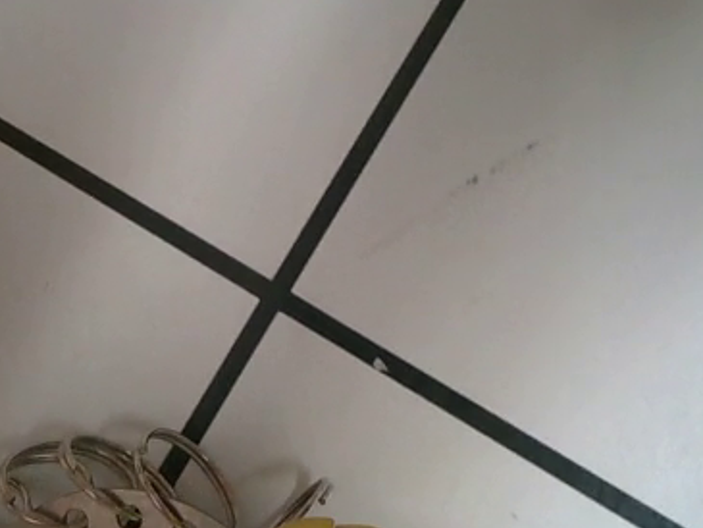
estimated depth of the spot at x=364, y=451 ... 130 millimetres
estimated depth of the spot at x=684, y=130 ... 133 millimetres
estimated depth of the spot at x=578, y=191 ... 133 millimetres
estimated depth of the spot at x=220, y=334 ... 135 millimetres
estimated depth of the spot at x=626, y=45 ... 135 millimetres
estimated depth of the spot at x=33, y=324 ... 137 millimetres
